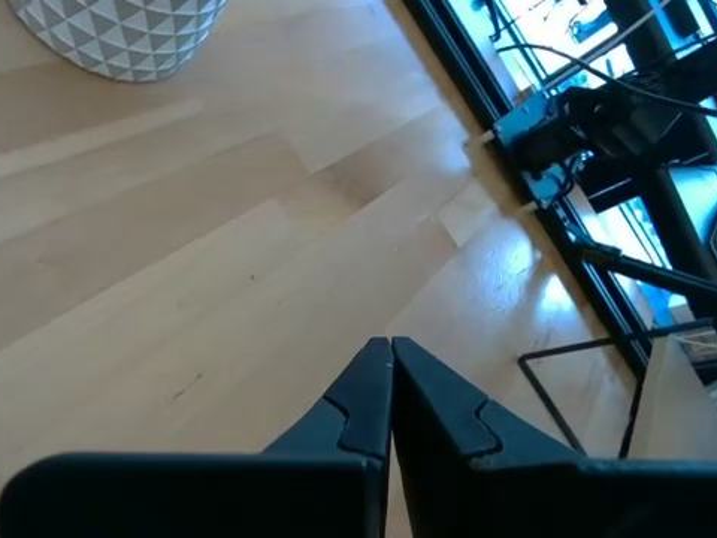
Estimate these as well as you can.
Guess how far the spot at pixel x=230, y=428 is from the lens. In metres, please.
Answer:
approximately 0.298 metres
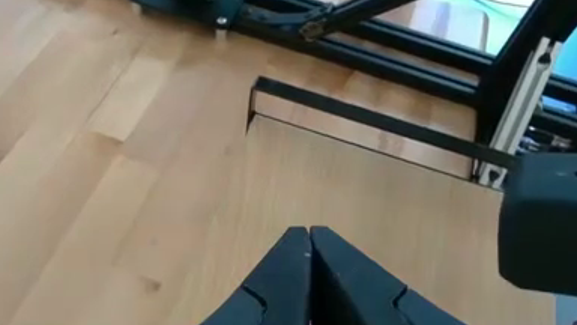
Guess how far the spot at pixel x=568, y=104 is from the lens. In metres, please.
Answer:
approximately 0.570 metres
